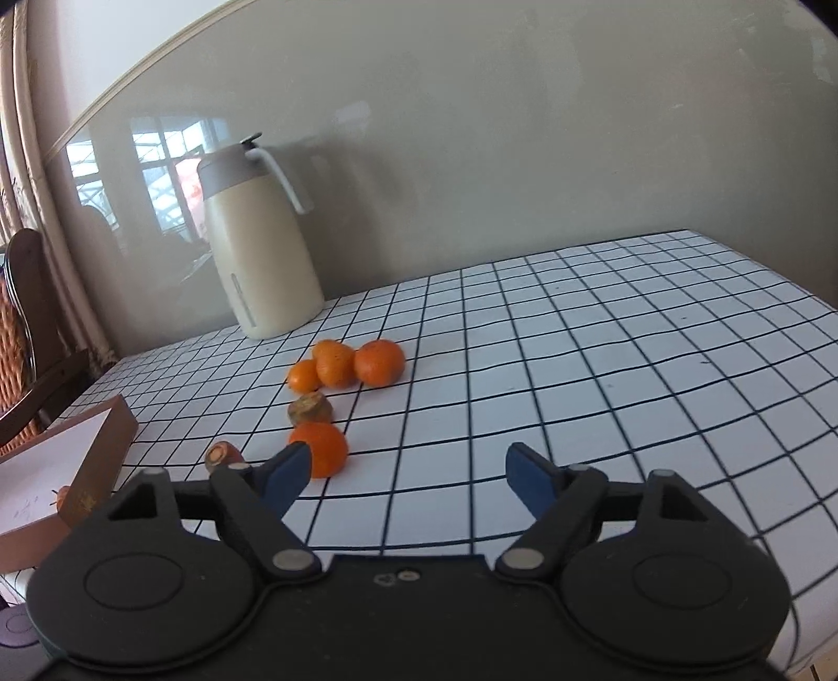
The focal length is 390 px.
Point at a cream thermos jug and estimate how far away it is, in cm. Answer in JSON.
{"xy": [251, 204], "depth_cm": 44.8}
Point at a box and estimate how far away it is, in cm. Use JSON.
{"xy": [91, 462], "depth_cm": 26.4}
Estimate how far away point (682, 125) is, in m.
0.419
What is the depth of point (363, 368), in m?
0.317
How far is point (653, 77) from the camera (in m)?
0.392
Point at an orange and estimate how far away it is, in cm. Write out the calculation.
Pixel: (327, 443)
Edges: (305, 422), (338, 471)
Apparent span = √((338 - 305)² + (471 - 422)²) = 59 px
Real span ≈ 3.8 cm
Distance = focal length × real span / apparent span = 390 × 3.8 / 59 = 25.1 cm
